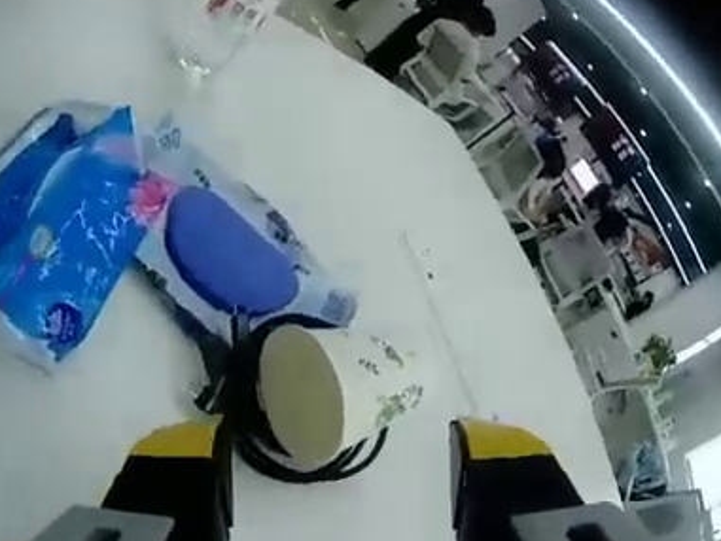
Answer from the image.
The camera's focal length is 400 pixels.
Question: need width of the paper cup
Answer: 74mm

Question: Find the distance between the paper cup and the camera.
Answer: 166mm

